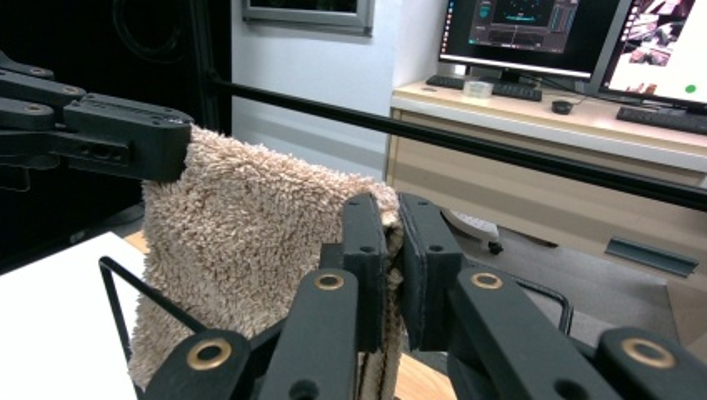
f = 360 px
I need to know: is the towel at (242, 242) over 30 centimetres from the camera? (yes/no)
no
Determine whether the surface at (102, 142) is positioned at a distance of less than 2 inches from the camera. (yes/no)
no
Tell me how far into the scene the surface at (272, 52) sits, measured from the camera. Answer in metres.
1.55
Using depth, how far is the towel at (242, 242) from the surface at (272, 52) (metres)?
1.59
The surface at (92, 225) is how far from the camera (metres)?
1.54
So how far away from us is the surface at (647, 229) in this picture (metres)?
1.09
